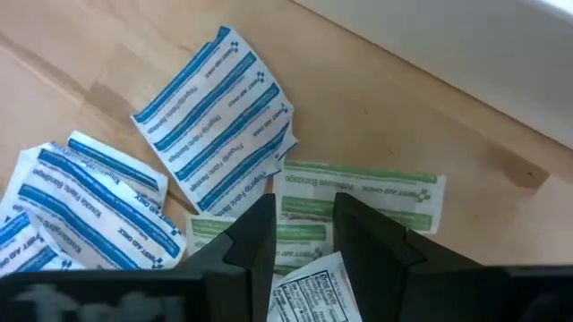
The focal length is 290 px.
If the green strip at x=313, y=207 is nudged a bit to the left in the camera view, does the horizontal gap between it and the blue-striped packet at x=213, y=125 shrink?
yes
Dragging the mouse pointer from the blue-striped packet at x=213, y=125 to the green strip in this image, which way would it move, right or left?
right
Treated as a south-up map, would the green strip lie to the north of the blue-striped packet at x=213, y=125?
yes
